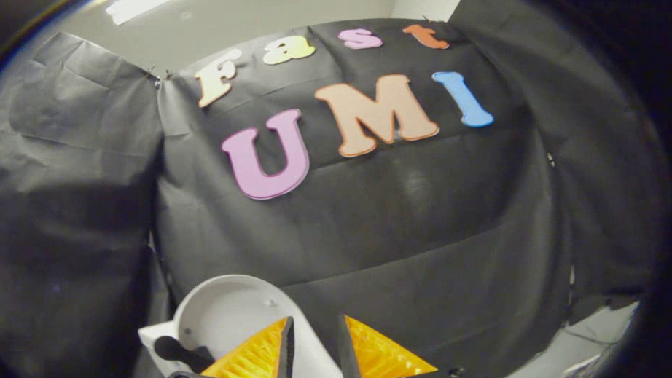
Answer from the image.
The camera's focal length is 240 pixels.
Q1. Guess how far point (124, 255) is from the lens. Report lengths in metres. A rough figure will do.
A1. approximately 0.50 m

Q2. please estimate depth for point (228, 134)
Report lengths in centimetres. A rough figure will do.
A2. approximately 79 cm

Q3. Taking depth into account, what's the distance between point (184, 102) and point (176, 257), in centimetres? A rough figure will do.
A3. approximately 78 cm

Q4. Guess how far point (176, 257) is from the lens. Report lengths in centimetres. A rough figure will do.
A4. approximately 68 cm

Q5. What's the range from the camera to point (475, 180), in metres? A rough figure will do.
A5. approximately 0.63 m

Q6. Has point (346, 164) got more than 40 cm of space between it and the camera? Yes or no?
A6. yes

